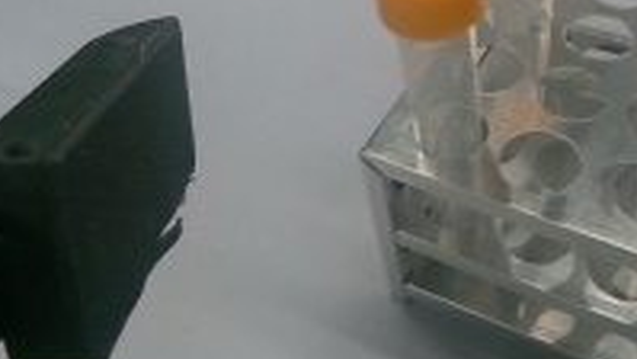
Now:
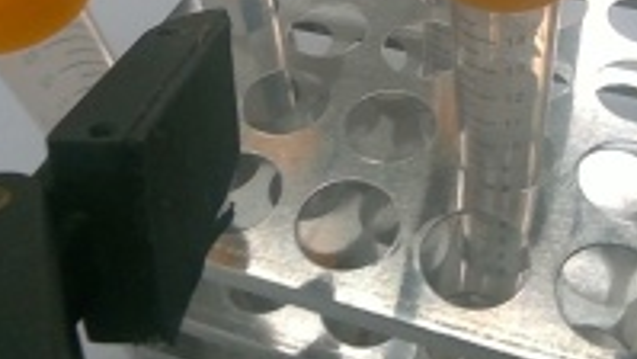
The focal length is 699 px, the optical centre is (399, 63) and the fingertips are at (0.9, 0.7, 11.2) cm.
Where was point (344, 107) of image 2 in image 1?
[623, 102]
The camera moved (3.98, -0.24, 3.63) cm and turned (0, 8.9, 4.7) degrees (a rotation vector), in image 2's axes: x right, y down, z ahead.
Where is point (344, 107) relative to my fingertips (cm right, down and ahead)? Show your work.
Same point in image 1: (623, 102)
Lens distortion: small
With the camera's turn undone = (623, 102) rotated by (0, -8.9, -4.7) degrees = (510, 87)
Disparity in x = 510 - 344 = 166 px
Pixels from centre = 510 - 399 = 111 px
Depth = (focal length * move right - pixels from centre * move ahead) / disparity = (699 * 3.98 - 111 * 3.63) / 166 = (2782.02 - 402.93) / 166 = 2379.09 / 166 = 14.3 cm
Right of the camera = (x - centre x) * depth / focal length = (344 - 399) * 14.3 / 699 = -1.1 cm
Down from the camera = (y - centre y) * depth / focal length = (107 - 63) * 14.3 / 699 = 0.9 cm
Offset = (right, down, depth) - fingertips = (-1.1, 0.9, 14.3) - (0.9, 0.7, 11.2) = (-2.0, 0.2, 3.1) cm
Between the fingers? no
